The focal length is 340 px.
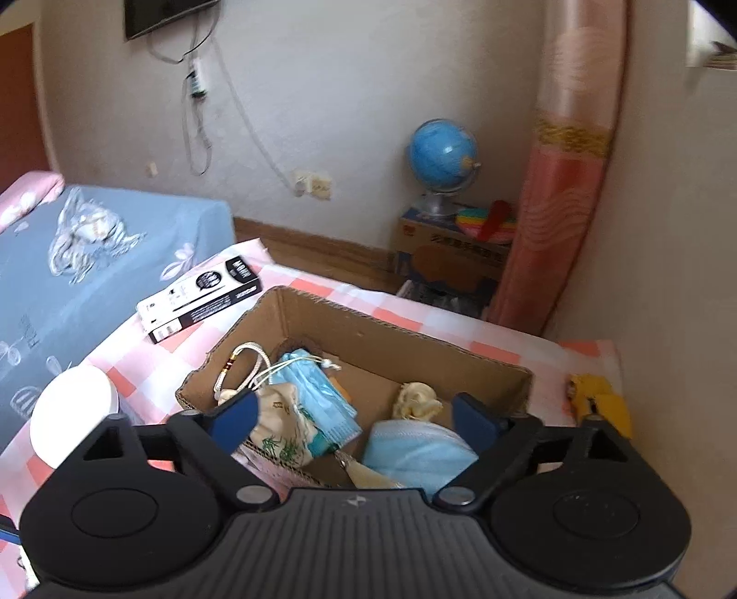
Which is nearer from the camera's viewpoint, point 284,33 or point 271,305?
point 271,305

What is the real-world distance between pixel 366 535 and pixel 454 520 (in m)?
0.016

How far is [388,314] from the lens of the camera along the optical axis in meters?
0.378

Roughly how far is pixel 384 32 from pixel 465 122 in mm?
395

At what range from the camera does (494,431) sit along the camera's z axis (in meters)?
0.097

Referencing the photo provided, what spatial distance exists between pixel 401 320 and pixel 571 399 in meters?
0.201

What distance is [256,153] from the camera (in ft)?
4.224

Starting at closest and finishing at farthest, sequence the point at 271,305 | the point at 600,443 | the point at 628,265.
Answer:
the point at 600,443 < the point at 271,305 < the point at 628,265

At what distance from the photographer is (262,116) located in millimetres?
1160

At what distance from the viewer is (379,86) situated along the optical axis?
3.051 ft

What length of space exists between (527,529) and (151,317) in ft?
1.330

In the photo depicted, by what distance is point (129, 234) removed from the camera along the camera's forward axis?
700mm

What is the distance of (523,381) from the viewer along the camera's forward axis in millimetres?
231

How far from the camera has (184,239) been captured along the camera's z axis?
755mm

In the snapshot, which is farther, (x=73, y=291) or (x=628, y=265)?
(x=73, y=291)

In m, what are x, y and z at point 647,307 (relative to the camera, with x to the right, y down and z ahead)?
(0.325, -0.010, 0.280)

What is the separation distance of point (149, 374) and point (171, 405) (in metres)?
0.056

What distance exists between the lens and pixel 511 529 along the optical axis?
4.6 centimetres

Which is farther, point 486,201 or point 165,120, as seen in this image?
point 165,120

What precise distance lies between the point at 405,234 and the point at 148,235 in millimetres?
696

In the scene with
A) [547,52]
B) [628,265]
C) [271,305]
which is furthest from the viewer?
[547,52]

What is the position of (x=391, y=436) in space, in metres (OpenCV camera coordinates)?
(0.025, 0.085, 0.231)

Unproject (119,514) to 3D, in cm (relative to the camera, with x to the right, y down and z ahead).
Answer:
(-4.1, 3.4, 4.1)
